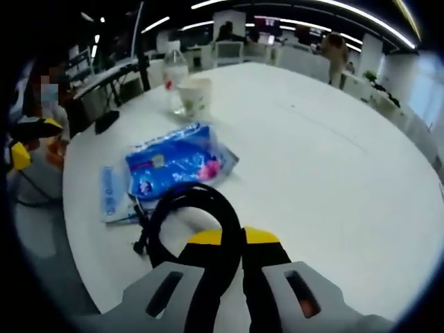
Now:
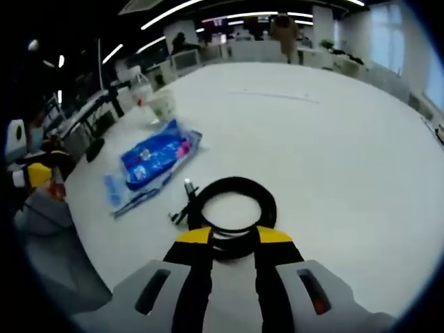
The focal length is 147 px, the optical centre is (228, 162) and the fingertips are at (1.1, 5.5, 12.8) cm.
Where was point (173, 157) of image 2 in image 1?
[195, 176]
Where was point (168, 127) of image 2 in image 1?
[197, 134]
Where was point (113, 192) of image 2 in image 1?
[109, 194]
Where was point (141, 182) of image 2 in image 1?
[145, 197]
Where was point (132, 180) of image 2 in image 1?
[135, 191]
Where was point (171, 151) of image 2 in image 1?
[192, 167]
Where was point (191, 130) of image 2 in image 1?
[225, 148]
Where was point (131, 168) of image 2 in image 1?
[136, 172]
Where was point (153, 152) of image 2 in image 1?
[169, 162]
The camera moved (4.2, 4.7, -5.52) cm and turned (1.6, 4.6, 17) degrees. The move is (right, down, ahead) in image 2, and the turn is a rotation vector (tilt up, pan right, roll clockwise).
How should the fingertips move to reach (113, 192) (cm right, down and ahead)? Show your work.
In image 1: (109, 194)
Lens distortion: too large to triangulate
Estimated depth ≈ 19.5 cm
Right of the camera ≈ -20.2 cm
Down from the camera ≈ 5.2 cm
Offset = (right, down, depth) - fingertips = (-20.2, 5.2, 19.5) - (1.1, 5.5, 12.8) = (-21.3, -0.3, 6.7) cm
Between the fingers? no
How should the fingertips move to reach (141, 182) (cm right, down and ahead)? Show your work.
In image 1: (145, 197)
Lens distortion: too large to triangulate
Estimated depth ≈ 20.5 cm
Right of the camera ≈ -14.1 cm
Down from the camera ≈ 3.1 cm
Offset = (right, down, depth) - fingertips = (-14.1, 3.1, 20.5) - (1.1, 5.5, 12.8) = (-15.2, -2.4, 7.7) cm
Between the fingers? no
